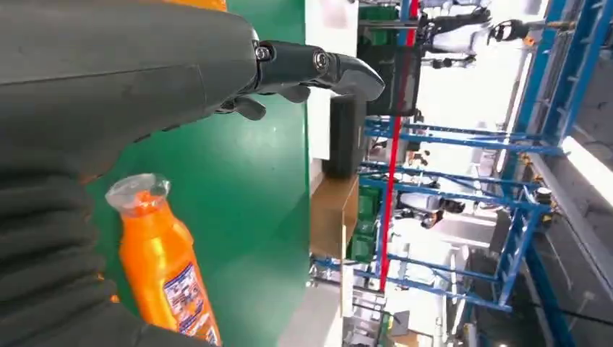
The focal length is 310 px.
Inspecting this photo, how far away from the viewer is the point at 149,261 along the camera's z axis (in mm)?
356

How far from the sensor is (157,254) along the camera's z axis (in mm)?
361

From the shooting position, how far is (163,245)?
0.367 meters

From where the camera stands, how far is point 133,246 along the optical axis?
0.355 metres

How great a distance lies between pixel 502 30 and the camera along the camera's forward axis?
249.0cm

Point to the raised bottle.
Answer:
(163,264)
